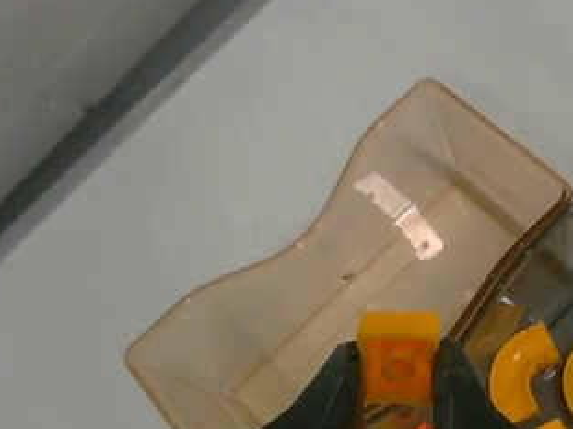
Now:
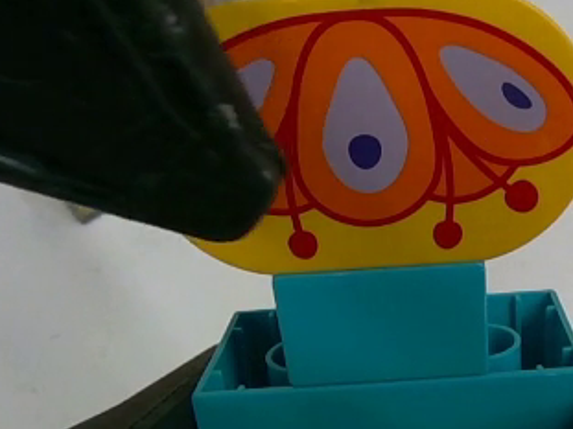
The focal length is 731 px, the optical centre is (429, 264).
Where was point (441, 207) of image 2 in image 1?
out of view
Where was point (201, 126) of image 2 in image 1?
moved
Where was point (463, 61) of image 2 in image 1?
out of view
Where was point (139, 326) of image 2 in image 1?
out of view
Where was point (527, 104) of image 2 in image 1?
out of view
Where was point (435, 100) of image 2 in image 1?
out of view
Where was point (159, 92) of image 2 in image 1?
moved
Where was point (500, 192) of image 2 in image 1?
out of view
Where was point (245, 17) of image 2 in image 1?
moved
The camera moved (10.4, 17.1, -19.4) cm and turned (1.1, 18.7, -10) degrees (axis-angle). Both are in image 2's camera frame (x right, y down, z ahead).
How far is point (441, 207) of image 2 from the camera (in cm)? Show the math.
Same point in image 1: out of view, so can't triangulate
Depth: about 10.5 cm
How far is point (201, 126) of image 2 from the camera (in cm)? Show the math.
Same point in image 1: it moved, so can't triangulate
Depth: about 6.9 cm
